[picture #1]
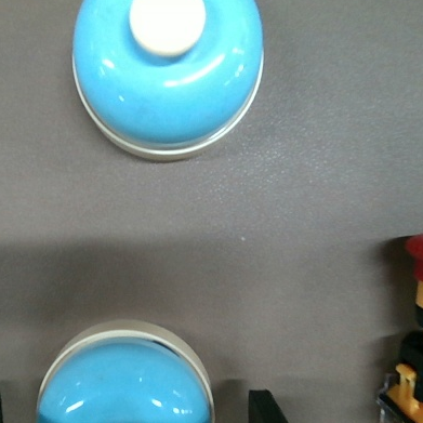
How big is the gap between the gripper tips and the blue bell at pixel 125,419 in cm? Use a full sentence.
The separation between the fingertips and the blue bell at pixel 125,419 measures 4.3 cm.
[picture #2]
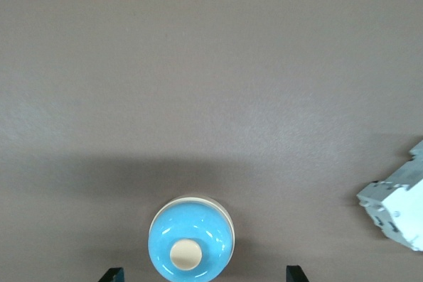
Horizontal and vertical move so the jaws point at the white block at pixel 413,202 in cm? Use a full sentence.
For a straight-on approach to the white block at pixel 413,202, shift the end effector 13.2 cm right and 3.8 cm up.
